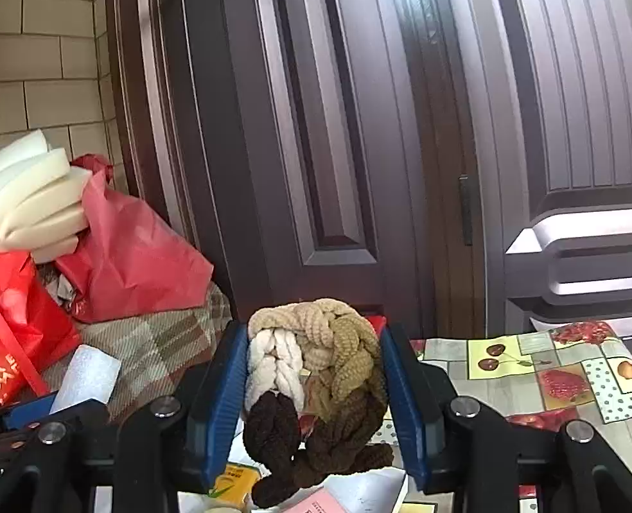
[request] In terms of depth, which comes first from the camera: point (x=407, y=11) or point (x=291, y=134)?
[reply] Between point (x=291, y=134) and point (x=407, y=11), the nearer to the camera turns out to be point (x=407, y=11).
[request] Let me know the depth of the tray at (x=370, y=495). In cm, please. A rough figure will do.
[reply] Seen from the camera, the tray at (x=370, y=495) lies at a depth of 44 cm.
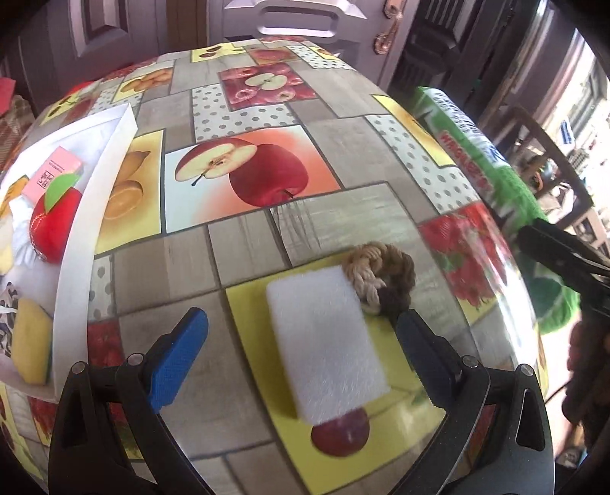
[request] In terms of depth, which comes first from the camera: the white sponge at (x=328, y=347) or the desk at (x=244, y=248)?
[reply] Between the desk at (x=244, y=248) and the white sponge at (x=328, y=347), the nearer to the camera turns out to be the white sponge.
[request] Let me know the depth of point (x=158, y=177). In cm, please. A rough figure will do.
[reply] Seen from the camera, point (x=158, y=177) lies at a depth of 19 cm.
